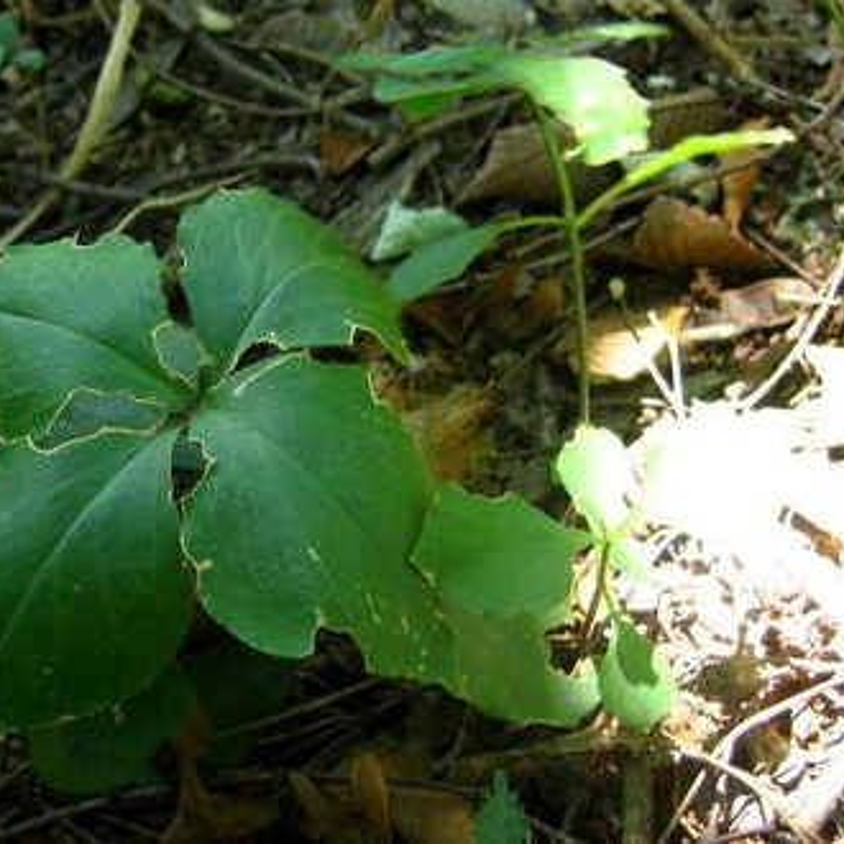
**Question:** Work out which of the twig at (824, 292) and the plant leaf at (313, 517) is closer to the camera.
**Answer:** The plant leaf.

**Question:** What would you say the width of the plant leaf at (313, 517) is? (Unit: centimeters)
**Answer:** Approximately 6.1 cm.

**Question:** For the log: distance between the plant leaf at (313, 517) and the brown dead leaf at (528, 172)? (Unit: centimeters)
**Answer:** Approximately 21.3 cm.

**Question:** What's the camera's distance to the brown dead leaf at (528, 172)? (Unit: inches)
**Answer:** Approximately 25.6 in.

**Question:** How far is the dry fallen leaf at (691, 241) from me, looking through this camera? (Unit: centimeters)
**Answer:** Approximately 61.7 cm.

